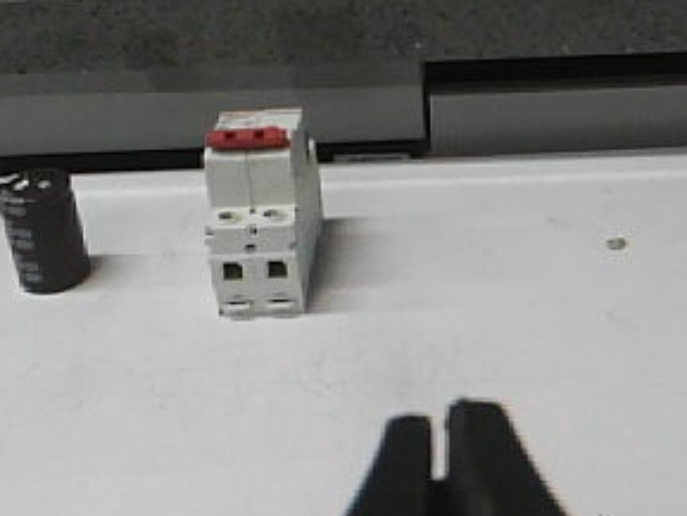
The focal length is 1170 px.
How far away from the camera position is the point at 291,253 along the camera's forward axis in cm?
46.1

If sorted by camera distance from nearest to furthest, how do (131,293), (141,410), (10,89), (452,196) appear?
1. (141,410)
2. (131,293)
3. (452,196)
4. (10,89)

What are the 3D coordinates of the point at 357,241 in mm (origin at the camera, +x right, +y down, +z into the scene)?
(6, -7, 524)

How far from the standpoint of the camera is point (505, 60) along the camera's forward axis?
1.911 feet

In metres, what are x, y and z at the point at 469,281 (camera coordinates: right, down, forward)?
(0.053, 0.010, 0.488)

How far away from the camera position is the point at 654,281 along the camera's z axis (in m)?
0.47

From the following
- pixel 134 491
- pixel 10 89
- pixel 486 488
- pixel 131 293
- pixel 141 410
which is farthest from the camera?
pixel 10 89

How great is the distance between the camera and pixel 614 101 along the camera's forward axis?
570 millimetres

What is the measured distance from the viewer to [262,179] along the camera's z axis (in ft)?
1.51

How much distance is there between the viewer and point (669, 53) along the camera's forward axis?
56.5 cm

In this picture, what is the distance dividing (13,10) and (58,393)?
0.649ft

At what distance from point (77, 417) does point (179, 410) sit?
1.44 inches

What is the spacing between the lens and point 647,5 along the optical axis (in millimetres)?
517

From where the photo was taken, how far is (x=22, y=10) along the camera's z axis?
1.805 ft

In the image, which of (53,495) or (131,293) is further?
(131,293)

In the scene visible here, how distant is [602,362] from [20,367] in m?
0.22

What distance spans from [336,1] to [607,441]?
0.800ft

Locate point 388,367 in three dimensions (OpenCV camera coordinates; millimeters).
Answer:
(17, 41, 443)

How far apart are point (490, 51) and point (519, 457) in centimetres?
45.4

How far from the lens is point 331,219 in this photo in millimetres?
543

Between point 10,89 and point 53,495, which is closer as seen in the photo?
point 53,495

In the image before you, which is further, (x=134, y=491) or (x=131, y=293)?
(x=131, y=293)

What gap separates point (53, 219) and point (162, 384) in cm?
9.4
